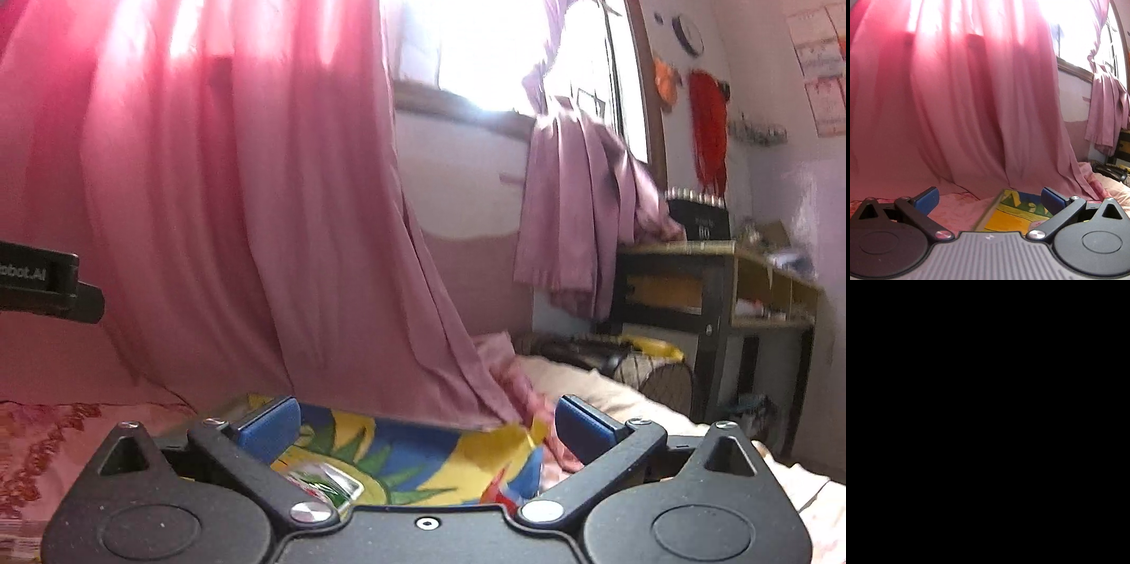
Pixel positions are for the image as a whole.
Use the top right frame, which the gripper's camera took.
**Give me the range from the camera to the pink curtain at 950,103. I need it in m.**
0.498m

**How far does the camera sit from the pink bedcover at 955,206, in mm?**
400mm

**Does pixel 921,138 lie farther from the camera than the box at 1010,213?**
yes

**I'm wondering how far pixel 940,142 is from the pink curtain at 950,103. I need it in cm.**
12.9cm

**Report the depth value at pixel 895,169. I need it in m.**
0.468m

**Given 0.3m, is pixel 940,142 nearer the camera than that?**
no

